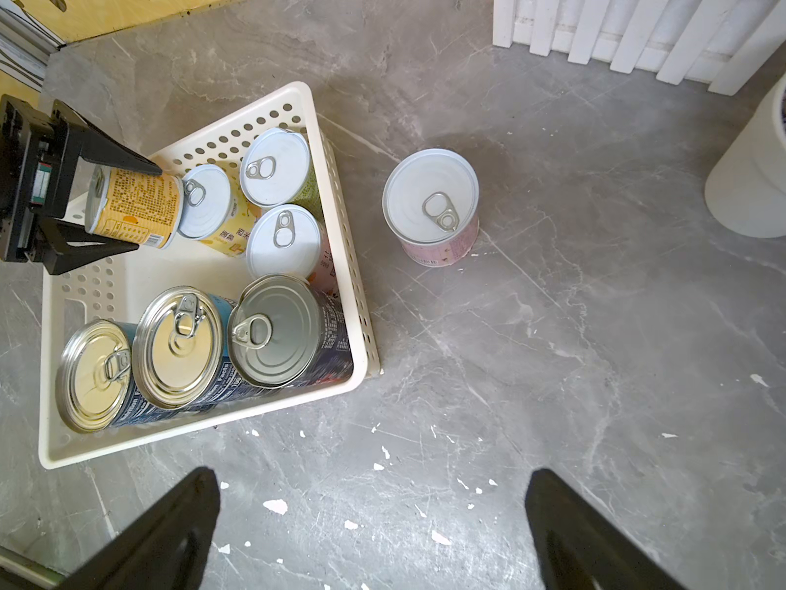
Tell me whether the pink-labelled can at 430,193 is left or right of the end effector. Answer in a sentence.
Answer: The pink-labelled can at 430,193 lies to the gripper's right.
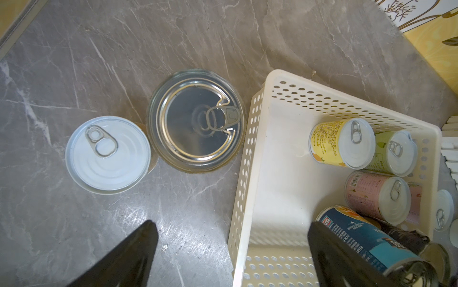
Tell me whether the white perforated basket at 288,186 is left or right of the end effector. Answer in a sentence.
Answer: The white perforated basket at 288,186 lies to the gripper's right.
